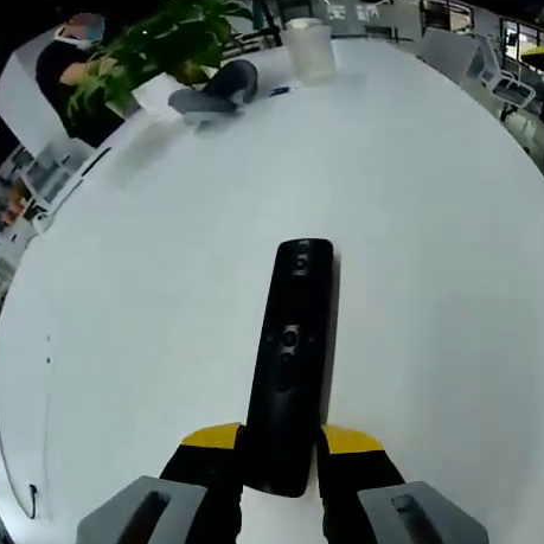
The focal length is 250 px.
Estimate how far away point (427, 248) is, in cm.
15.1
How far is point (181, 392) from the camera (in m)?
0.150
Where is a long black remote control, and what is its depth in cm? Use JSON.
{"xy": [277, 436], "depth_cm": 10.5}
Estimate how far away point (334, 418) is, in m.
0.123
